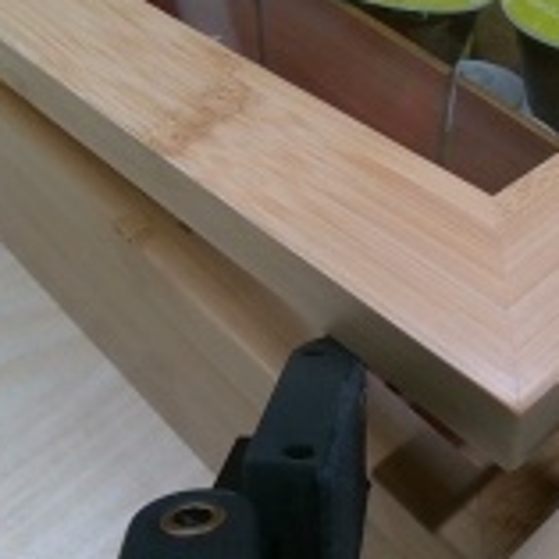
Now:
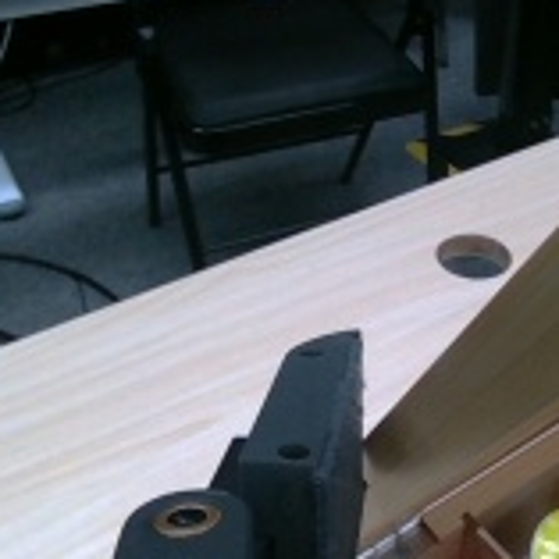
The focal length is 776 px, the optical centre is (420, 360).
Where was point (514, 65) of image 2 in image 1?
out of view
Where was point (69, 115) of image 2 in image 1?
out of view
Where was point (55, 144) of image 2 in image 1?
out of view
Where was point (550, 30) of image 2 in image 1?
out of view
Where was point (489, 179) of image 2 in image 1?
out of view
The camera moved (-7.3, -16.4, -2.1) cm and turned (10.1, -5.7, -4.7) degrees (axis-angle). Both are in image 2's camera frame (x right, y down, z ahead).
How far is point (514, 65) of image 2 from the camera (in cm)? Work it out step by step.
In image 1: out of view, so can't triangulate
Depth: about 154.4 cm
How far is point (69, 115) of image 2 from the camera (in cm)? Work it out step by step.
In image 1: out of view, so can't triangulate
Depth: about 186.3 cm
